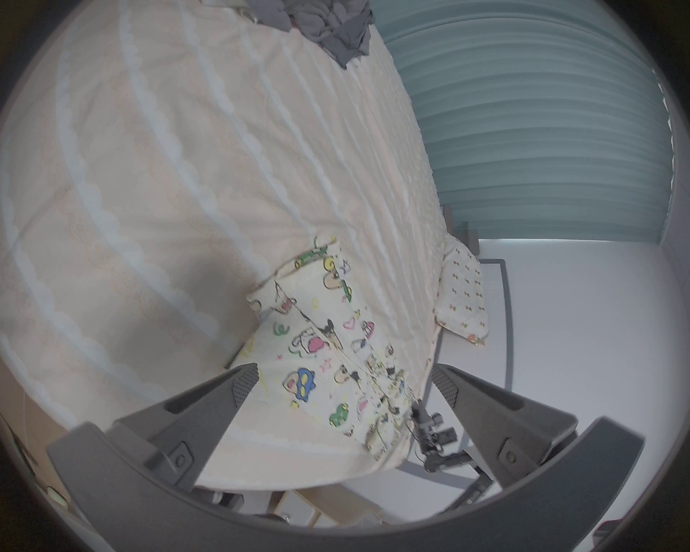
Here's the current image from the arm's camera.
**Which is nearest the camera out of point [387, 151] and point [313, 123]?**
Point [313, 123].

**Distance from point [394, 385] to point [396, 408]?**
0.087 metres.

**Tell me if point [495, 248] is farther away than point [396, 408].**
Yes.

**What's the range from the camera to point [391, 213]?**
0.428 metres.

